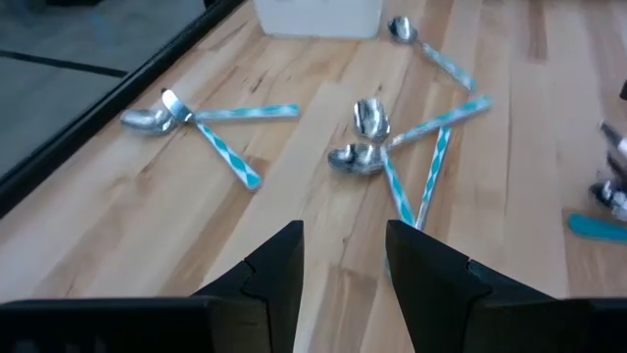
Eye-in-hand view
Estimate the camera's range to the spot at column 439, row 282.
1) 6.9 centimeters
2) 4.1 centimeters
1) 6.9 centimeters
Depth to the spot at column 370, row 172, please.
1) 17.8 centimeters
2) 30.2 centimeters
2) 30.2 centimeters
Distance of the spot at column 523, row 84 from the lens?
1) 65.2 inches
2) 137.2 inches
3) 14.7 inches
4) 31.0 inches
3) 14.7 inches
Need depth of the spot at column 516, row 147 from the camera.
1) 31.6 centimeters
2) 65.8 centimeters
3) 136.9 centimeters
1) 31.6 centimeters
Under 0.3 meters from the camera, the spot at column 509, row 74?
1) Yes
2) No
2) No
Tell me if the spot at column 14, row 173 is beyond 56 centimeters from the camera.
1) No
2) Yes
1) No
